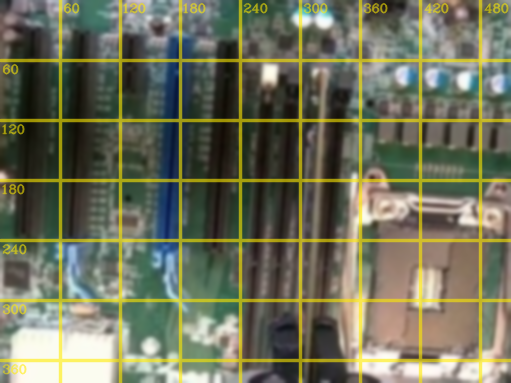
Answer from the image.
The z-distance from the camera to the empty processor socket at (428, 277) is 242 mm.
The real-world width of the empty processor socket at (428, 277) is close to 47 mm.
